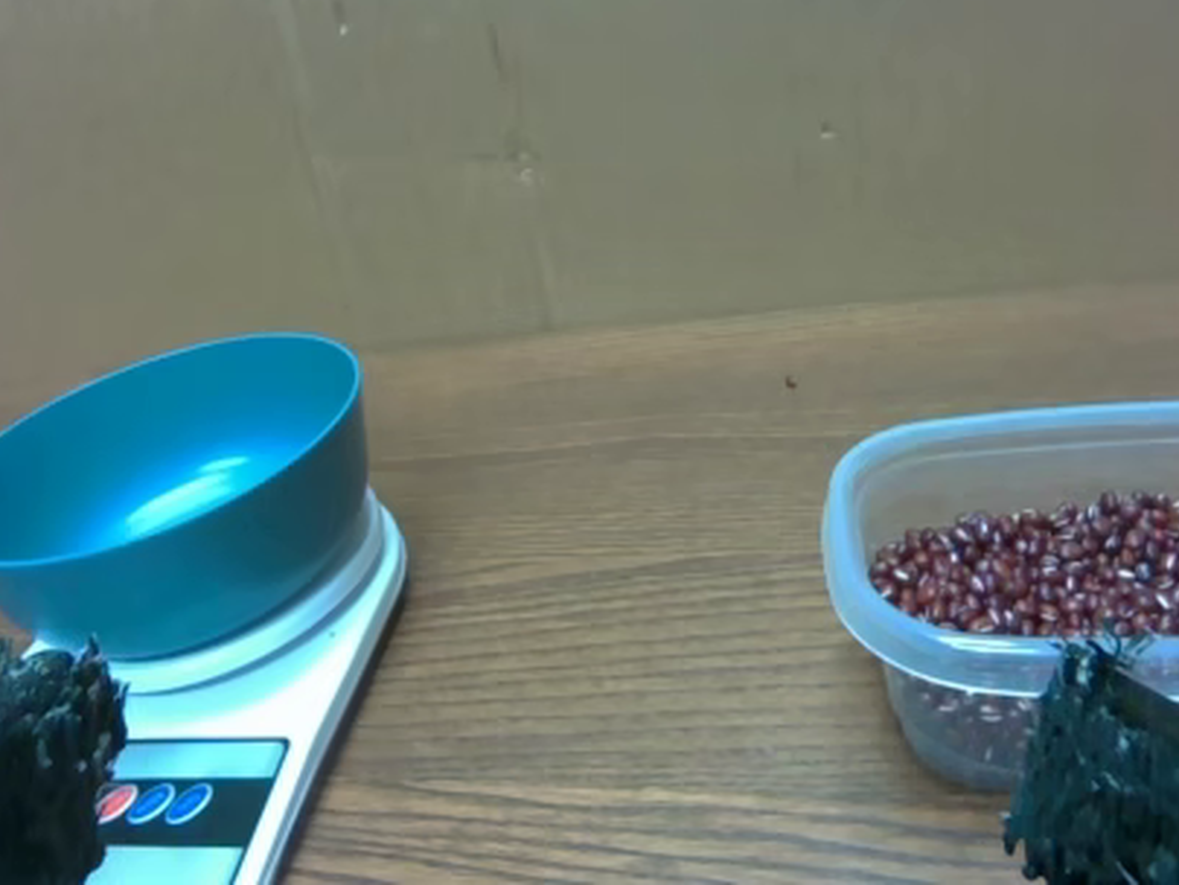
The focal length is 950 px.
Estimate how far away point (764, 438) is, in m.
0.480
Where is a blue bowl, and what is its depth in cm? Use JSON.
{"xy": [109, 566], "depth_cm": 30.6}
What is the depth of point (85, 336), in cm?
72.4
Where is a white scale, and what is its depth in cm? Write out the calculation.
Position in the image: (237, 708)
Edges: (163, 658), (337, 739)
Size in pixels = sqrt((337 - 163)^2 + (739 - 658)^2) = 192 px
Physical size ≈ 7.2 cm
Depth = focal length * physical size / size in pixels = 950 * 7.2 / 192 = 35.6 cm
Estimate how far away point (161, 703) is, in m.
0.348
